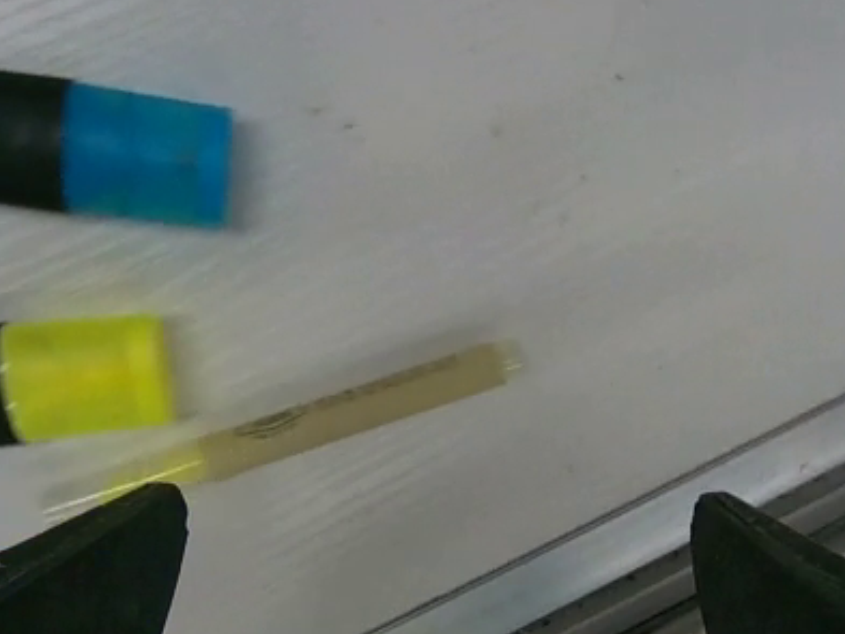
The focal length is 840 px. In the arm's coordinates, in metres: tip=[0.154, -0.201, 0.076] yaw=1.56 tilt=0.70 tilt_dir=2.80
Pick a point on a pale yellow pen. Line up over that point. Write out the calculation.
Pale yellow pen: at (398, 396)
Going straight down, the gripper lands at: (375, 421)
Gap right in the picture ≈ 0.006 m
Gap up in the picture ≈ 0.006 m
Picture right, in the arm's axes = (cos(yaw), sin(yaw)) = (cos(1.56), sin(1.56)) = (0.011, 1.000)
Picture up, in the arm's axes = (-sin(yaw), cos(yaw)) = (-1.000, 0.011)
Move = gap right × picture right + gap up × picture up = 0.006 × (0.011, 1.000) + 0.006 × (-1.000, 0.011) = (-0.006, 0.006) m
New position = tip + move = (0.154, -0.201) + (-0.006, 0.006) = (0.148, -0.195) m
Distance to move = √((-0.006)² + 0.006²) = 0.008 m
Lined up before moving (within 0.02 m)? 0.008 < 0.02, so yes
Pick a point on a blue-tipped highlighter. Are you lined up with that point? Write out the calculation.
Blue-tipped highlighter: at (39, 142)
Going straight down, the gripper lands at: (375, 421)
Gap right in the picture ≈ -0.068 m
Gap up in the picture ≈ 0.064 m
Picture right, in the arm's axes = (cos(yaw), sin(yaw)) = (cos(1.56), sin(1.56)) = (0.011, 1.000)
Picture up, in the arm's axes = (-sin(yaw), cos(yaw)) = (-1.000, 0.011)
Move = gap right × picture right + gap up × picture up = -0.068 × (0.011, 1.000) + 0.064 × (-1.000, 0.011) = (-0.065, -0.067) m
New position = tip + move = (0.154, -0.201) + (-0.065, -0.067) = (0.089, -0.268) m
Distance to move = √((-0.065)² + (-0.067)²) = 0.093 m
Lined up (within 0.02 m)? 0.093 ≥ 0.02, so no
